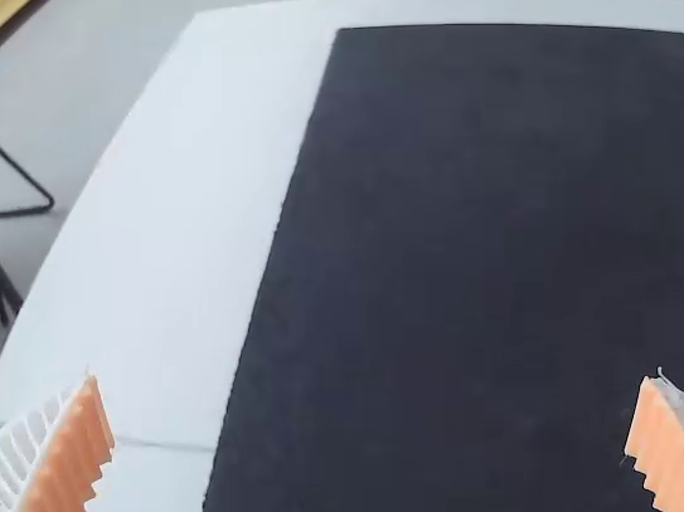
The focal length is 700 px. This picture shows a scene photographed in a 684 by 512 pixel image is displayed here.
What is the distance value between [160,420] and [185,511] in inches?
3.41

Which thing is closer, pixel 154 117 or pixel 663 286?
pixel 663 286

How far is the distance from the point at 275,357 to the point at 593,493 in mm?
260

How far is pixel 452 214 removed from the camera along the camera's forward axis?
61.5cm

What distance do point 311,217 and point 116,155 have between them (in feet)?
0.999

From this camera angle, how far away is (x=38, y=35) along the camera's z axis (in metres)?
3.505

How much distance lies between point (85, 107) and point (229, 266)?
235.0 centimetres

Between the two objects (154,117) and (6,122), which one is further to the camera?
(6,122)

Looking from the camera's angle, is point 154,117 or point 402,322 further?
point 154,117

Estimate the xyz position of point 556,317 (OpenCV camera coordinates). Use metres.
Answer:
(0.165, 0.047, 0.516)

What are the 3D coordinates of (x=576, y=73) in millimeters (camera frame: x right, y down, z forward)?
(277, -221, 765)

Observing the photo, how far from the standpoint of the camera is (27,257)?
203.2 cm

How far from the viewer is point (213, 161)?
29.27 inches

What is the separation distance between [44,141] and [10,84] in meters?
0.851

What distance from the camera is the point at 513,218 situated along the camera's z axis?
601 mm

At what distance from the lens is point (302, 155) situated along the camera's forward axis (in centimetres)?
71.4

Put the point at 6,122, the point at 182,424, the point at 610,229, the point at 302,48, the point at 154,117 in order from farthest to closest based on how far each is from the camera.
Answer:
1. the point at 6,122
2. the point at 302,48
3. the point at 154,117
4. the point at 610,229
5. the point at 182,424

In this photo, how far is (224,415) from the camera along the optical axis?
498 millimetres

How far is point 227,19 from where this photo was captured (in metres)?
1.035

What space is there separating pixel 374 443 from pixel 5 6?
454.8 cm

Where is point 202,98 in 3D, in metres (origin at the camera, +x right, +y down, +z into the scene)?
(-0.179, -0.201, 0.851)

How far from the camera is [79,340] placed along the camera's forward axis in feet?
1.917

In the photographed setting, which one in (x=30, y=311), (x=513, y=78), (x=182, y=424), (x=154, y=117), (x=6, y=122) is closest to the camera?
(x=182, y=424)
